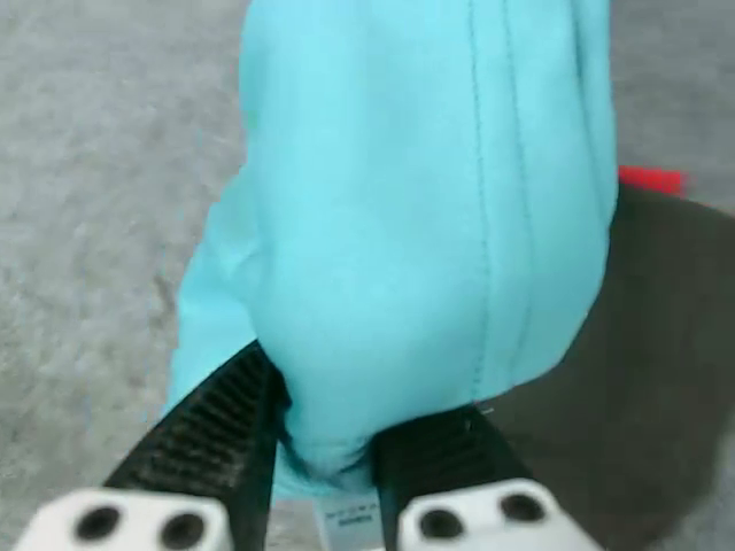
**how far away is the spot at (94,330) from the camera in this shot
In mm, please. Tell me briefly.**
Maybe 269 mm.

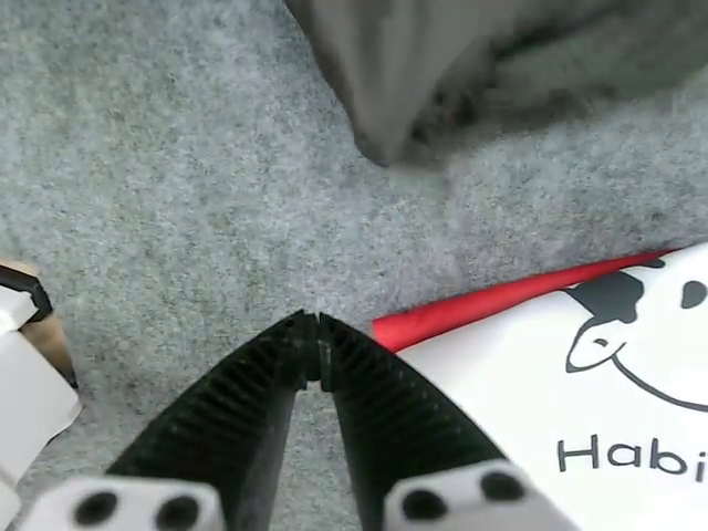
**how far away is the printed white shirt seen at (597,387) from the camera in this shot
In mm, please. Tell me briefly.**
Maybe 184 mm.

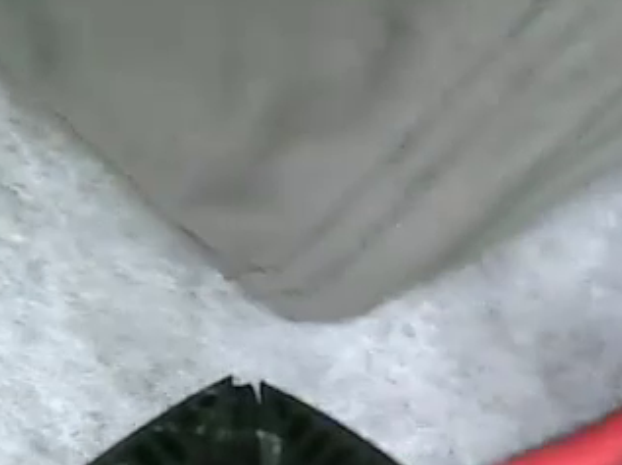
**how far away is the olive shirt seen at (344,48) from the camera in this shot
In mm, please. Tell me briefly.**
Maybe 168 mm.

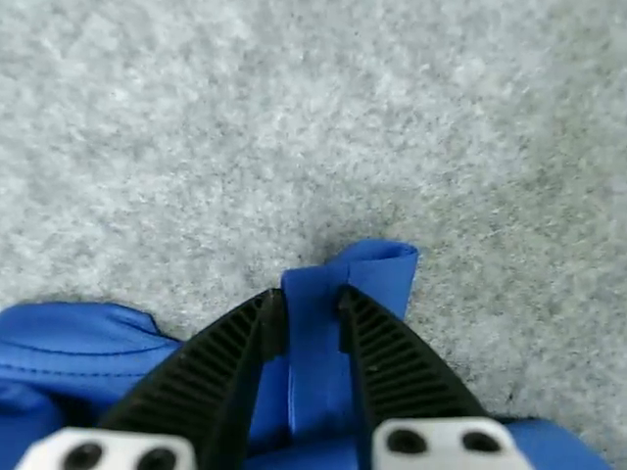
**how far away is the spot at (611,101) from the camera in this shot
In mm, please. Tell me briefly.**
Maybe 123 mm.

